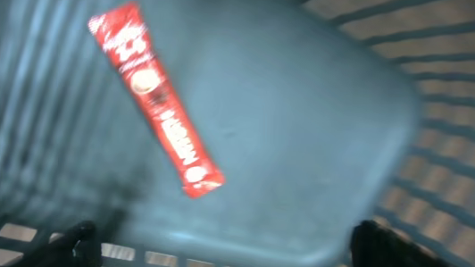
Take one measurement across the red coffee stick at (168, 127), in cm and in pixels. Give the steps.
Physical size ≈ 15.3 cm
Edge pixels: (110, 12), (202, 194)
Size in the image = √((202 − 110)² + (194 − 12)²) = 204 px
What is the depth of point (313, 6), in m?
0.21
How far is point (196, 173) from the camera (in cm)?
23.6
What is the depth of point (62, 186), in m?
0.22
